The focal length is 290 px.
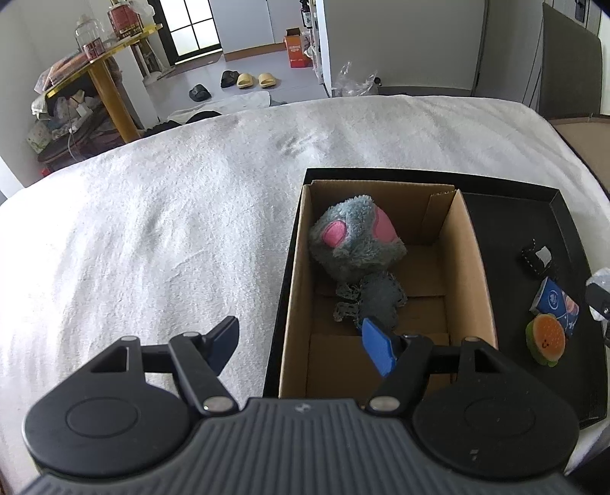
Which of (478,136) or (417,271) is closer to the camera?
(417,271)

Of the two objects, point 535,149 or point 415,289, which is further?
point 535,149

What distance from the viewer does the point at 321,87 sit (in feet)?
4.700

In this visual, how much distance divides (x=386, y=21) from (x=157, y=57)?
2289mm

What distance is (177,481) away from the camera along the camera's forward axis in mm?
34

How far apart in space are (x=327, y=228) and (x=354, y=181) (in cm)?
5.2

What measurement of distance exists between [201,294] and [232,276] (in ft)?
0.139

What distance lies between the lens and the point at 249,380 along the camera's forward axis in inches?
9.71

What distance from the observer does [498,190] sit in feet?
1.053

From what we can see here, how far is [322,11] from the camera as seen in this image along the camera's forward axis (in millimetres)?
944

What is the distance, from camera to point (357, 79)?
3.878 feet

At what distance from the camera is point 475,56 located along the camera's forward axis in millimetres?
1048

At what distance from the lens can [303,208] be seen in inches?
9.17

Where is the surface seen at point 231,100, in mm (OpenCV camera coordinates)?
(-406, -888, 1434)

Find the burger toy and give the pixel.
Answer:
(545, 341)

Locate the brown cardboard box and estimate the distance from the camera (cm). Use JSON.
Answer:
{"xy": [471, 274], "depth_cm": 19.9}

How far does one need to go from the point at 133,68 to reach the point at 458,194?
167.8 centimetres

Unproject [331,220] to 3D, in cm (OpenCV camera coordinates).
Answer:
(2.4, -2.7, 22.8)

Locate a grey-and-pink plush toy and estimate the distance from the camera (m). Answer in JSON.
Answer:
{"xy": [355, 240], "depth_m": 0.220}

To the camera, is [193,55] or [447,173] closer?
[447,173]
